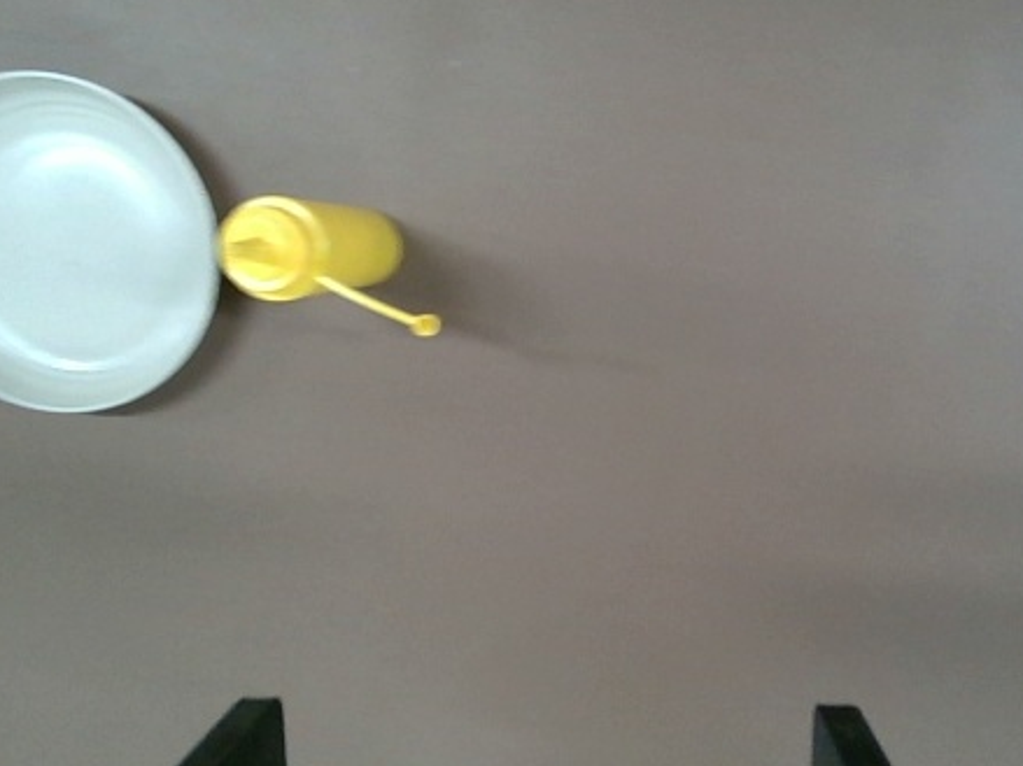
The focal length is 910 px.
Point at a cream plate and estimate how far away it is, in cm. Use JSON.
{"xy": [50, 238], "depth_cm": 54.3}
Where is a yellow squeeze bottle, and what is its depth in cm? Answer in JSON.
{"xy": [311, 252], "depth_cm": 41.6}
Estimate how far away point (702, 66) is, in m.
0.518
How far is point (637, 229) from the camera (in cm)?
53.6
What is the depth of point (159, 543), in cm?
58.5
